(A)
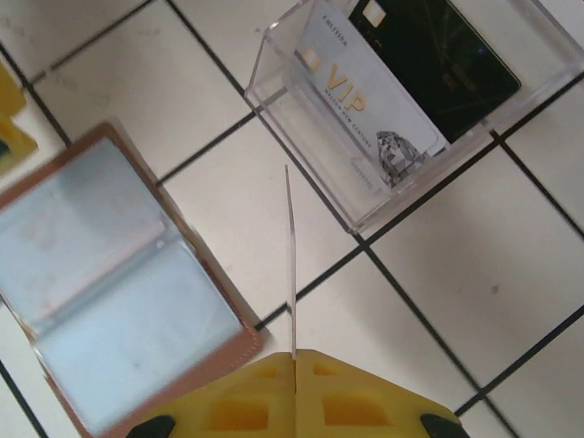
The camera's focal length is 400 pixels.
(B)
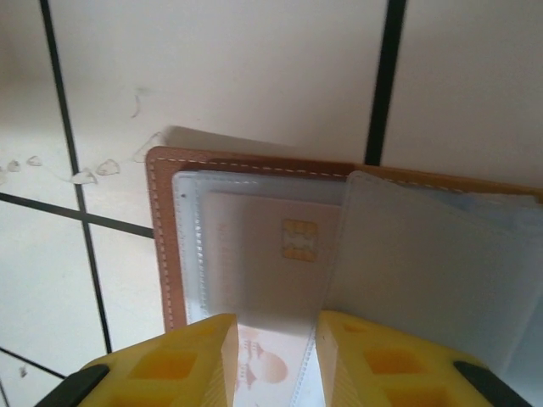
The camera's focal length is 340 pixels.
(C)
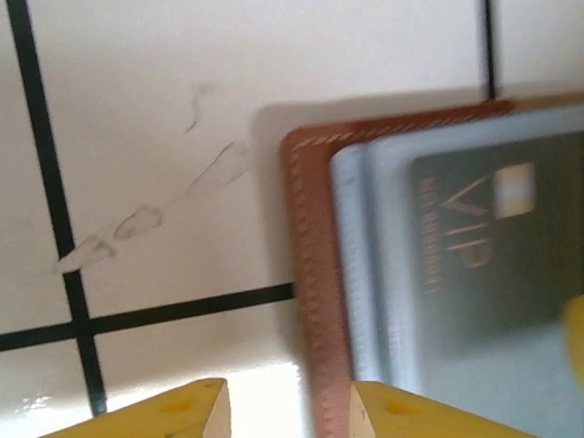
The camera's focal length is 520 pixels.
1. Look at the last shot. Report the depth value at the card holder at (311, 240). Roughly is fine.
11 cm
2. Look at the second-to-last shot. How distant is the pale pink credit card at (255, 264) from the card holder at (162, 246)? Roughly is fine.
3 cm
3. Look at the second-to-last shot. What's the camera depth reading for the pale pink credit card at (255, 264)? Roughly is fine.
9 cm
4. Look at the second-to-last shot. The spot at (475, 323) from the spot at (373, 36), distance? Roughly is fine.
7 cm
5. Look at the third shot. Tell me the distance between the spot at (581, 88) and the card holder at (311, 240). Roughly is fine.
8 cm
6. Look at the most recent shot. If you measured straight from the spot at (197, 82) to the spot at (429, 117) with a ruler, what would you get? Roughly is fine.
5 cm
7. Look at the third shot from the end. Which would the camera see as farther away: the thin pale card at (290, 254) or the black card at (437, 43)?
the thin pale card
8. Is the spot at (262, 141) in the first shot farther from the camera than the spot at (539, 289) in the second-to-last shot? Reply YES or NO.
YES
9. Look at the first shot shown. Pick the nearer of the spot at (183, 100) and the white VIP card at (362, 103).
the white VIP card at (362, 103)
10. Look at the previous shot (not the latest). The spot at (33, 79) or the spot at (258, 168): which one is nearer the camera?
the spot at (258, 168)
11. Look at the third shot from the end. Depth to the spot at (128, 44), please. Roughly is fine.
24 cm
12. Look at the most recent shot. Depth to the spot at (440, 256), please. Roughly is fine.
11 cm
